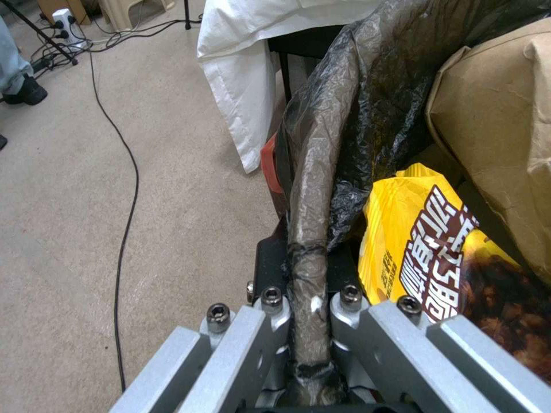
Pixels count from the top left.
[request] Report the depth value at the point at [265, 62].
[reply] roughly 70.3 cm
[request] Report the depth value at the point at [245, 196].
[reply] roughly 76.8 cm
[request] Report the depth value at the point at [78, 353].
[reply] roughly 60.3 cm
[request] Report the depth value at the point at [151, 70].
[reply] roughly 127.3 cm
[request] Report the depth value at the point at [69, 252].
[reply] roughly 76.4 cm
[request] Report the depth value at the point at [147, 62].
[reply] roughly 132.5 cm
